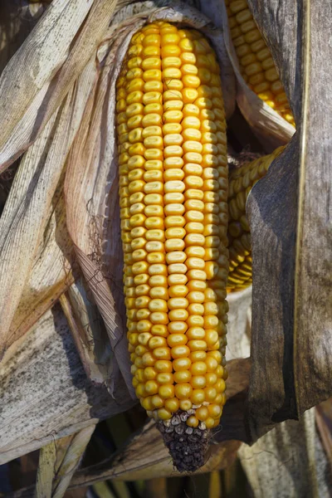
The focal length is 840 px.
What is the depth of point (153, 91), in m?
0.382
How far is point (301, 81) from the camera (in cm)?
33.6
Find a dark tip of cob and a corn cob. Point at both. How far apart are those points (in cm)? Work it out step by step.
Dark tip of cob: pixel (184, 441), depth ≈ 35.5 cm
Corn cob: pixel (176, 231), depth ≈ 36.7 cm
Difference in the image plane ≈ 8.9 cm
Depth difference = 36.7 - 35.5 = 1.2 cm
Distance = sqrt(difference in the image plane^2 + depth difference^2) = sqrt(8.9^2 + 1.2^2) = 9.0 cm
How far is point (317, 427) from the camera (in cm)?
47.0
